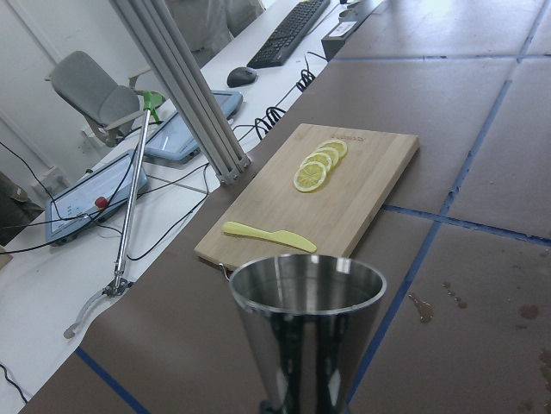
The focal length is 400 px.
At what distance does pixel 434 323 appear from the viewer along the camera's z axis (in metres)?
0.439

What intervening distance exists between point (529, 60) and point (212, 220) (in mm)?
616

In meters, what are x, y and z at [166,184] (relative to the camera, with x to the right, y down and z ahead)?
(-0.285, -0.066, 1.044)

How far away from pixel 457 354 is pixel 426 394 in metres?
0.053

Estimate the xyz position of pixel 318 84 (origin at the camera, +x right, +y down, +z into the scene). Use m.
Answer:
(0.097, -0.281, 0.900)

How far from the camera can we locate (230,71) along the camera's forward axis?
54.61 inches

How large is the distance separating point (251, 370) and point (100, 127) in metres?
1.733

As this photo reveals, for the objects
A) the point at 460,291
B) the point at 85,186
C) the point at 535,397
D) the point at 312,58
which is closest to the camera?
the point at 535,397

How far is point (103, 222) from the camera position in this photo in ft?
3.335

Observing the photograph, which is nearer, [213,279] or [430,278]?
[430,278]

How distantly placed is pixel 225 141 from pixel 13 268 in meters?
0.717

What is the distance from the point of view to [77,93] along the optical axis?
184.6cm

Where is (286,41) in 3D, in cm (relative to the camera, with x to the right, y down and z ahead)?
(3.5, -56.8, 135.9)

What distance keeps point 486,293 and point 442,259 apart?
65mm

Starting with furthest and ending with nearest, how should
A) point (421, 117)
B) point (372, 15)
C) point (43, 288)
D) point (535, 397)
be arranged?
1. point (372, 15)
2. point (43, 288)
3. point (421, 117)
4. point (535, 397)

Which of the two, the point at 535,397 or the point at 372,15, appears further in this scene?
the point at 372,15

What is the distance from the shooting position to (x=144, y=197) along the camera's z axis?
1037 millimetres

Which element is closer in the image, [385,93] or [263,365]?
[263,365]

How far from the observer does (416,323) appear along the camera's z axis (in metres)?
0.447

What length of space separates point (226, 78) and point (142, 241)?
0.686m

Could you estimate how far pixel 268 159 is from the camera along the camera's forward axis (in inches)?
29.80

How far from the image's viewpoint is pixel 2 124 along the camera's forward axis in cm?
212.5

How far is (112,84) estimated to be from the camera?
2121 mm
